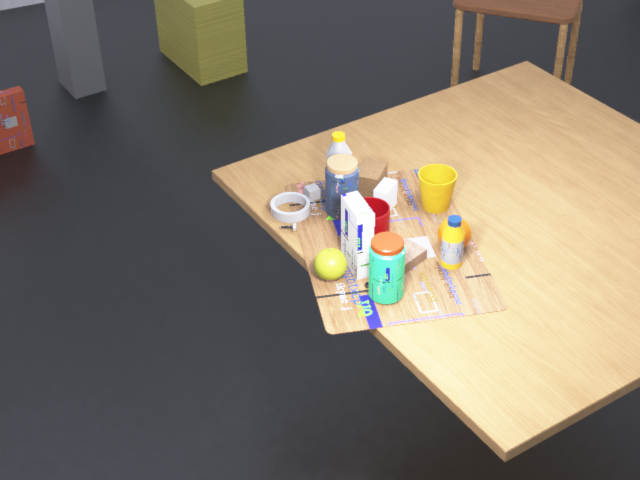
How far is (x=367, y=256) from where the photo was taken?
2.21 meters

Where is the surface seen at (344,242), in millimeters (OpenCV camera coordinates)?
(54, 5, 2263)

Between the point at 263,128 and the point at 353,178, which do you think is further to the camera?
the point at 263,128

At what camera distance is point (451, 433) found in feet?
8.83

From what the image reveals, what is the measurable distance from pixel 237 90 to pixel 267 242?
3.409 ft

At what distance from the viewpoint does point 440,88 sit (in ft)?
13.69

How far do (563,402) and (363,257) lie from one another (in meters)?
0.53

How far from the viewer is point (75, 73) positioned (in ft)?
13.39

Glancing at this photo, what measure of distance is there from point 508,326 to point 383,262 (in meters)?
0.29

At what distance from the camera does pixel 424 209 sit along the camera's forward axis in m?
2.45

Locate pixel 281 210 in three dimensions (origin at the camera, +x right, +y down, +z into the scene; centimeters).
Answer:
(-9.2, -7.0, 245.8)

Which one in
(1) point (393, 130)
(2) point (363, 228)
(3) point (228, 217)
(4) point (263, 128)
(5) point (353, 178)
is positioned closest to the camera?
(2) point (363, 228)

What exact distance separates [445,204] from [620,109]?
1.87 metres

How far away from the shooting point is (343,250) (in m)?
2.28

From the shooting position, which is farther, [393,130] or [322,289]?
[393,130]

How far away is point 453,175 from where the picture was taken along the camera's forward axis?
242.2 centimetres

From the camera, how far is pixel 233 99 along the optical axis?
4.13 metres
